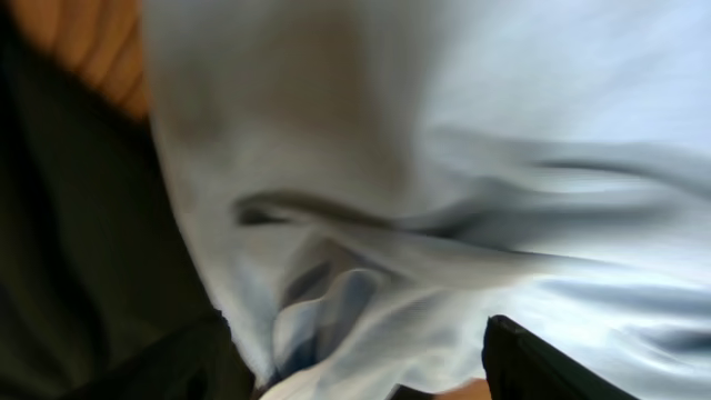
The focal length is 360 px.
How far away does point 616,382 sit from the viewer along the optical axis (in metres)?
0.16

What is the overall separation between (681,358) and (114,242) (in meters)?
0.23

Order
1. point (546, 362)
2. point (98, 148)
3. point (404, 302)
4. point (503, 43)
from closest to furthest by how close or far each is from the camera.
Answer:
point (546, 362) < point (503, 43) < point (98, 148) < point (404, 302)

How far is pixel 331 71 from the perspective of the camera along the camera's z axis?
0.11 m

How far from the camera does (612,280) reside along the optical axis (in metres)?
0.14

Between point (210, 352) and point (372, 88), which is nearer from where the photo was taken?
point (210, 352)

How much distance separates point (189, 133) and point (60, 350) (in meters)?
0.12

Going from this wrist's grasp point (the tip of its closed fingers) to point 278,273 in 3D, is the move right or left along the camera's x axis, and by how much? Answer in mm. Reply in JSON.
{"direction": "left", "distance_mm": 31}

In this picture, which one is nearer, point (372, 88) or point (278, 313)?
point (372, 88)

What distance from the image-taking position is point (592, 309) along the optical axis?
0.14 metres

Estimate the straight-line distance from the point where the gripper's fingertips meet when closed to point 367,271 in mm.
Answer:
46

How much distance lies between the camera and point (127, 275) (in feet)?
0.48

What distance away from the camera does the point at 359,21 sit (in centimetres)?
10.2

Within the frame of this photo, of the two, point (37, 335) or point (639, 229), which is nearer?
point (639, 229)

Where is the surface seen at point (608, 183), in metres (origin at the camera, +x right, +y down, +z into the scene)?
(0.084, -0.006, 0.120)

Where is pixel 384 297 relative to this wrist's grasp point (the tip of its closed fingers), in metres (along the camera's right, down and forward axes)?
(0.012, 0.005, 0.050)

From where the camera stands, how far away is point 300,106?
0.12 m

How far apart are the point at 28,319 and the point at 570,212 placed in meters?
0.22

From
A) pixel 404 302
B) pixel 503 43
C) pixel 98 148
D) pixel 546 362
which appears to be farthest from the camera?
pixel 404 302

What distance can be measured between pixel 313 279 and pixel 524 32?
11.1 centimetres

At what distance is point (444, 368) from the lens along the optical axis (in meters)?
0.17

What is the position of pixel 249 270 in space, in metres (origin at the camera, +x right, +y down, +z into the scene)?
(-0.043, 0.028, 0.146)

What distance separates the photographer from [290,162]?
0.412ft

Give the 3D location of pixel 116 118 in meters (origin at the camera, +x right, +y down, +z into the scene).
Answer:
(-0.082, -0.028, 0.122)

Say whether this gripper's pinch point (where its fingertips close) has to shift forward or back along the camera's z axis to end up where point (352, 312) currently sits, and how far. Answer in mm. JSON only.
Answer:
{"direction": "forward", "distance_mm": 54}

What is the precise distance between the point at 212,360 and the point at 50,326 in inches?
4.69
